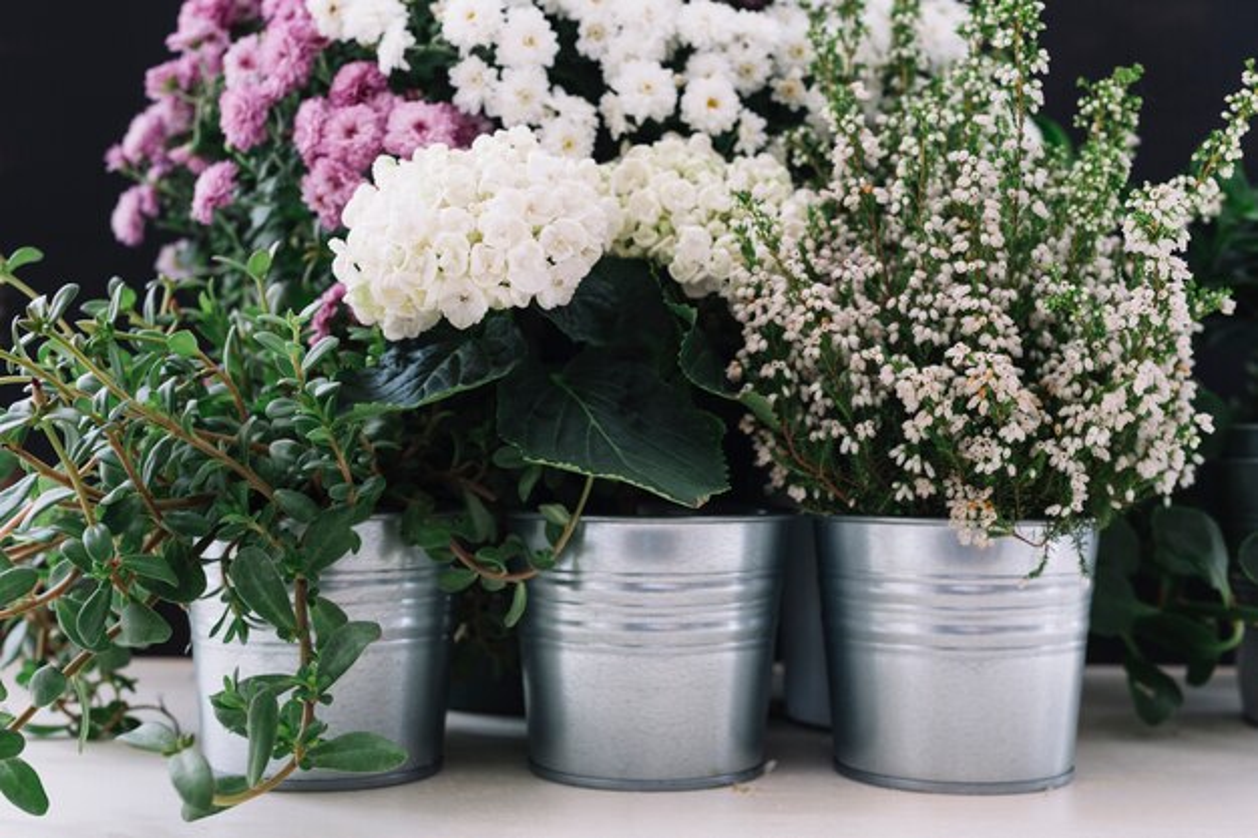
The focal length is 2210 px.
Using depth, how far is the white flower cluster at <471, 234> from the galvanized bucket at <953, 656>? Answer in a sentence.
The galvanized bucket at <953, 656> lies at a distance from the white flower cluster at <471, 234> of about 0.309 m.
Whats the length of the white flower cluster at <471, 234>
Answer in a sentence.
The real-world length of the white flower cluster at <471, 234> comes to approximately 0.137 m.
How far away does the white flower cluster at <471, 234> sit from the point where this was shot? Answer in a sentence.
From the viewpoint of this photo, the white flower cluster at <471, 234> is 1.051 m away.
